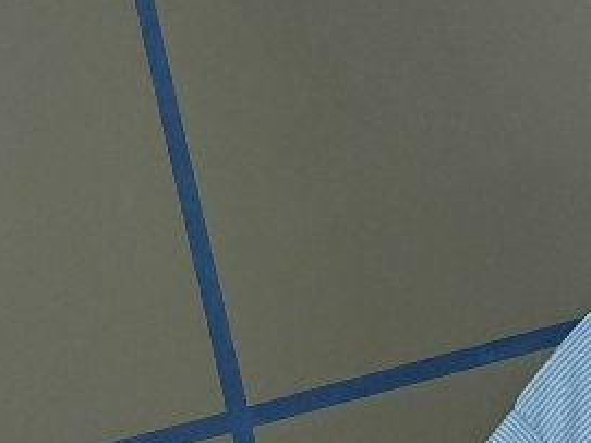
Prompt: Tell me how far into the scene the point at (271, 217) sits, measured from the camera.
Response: approx. 50.0 cm

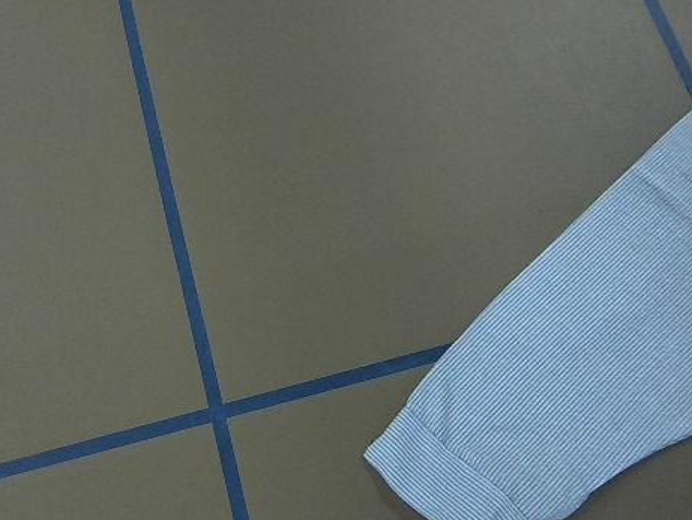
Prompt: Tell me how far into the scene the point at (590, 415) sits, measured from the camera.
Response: approx. 47.0 cm

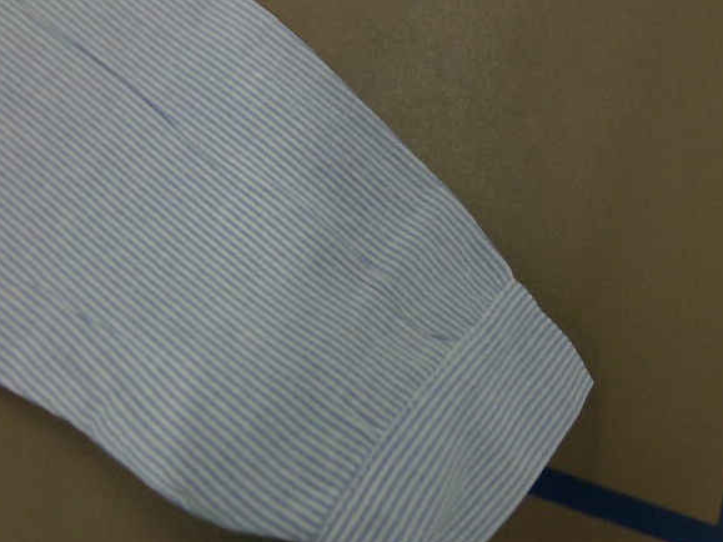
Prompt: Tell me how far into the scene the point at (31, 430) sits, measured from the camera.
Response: approx. 17.6 cm

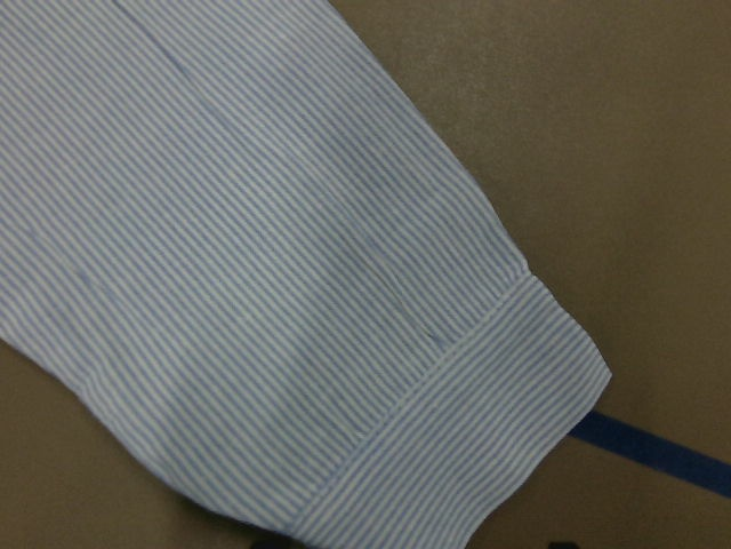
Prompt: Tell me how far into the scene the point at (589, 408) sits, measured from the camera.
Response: approx. 16.7 cm

